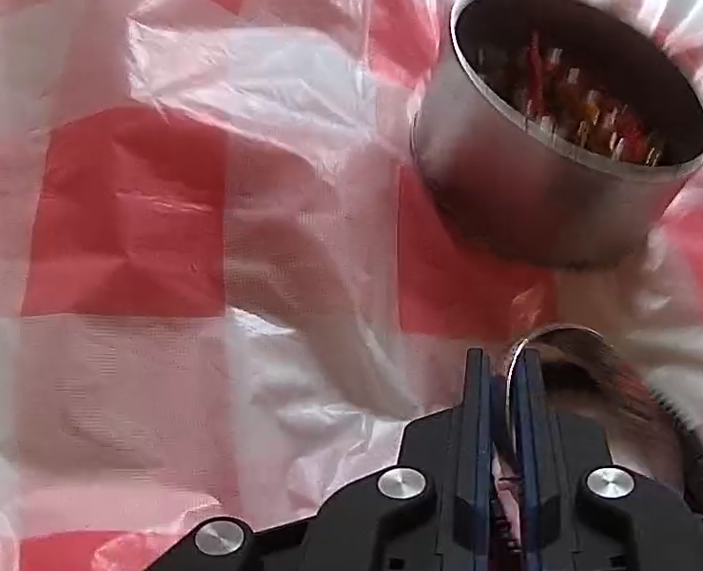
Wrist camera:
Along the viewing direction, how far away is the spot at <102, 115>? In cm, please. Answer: Depth: 15.1 cm.
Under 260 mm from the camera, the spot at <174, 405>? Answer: yes
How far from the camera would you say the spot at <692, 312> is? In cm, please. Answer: Estimated at 18.0 cm.
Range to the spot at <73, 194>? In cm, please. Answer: 14.4 cm or so.
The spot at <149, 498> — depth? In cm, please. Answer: The camera is 12.3 cm from the spot at <149, 498>.
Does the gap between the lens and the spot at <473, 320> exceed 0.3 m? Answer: no
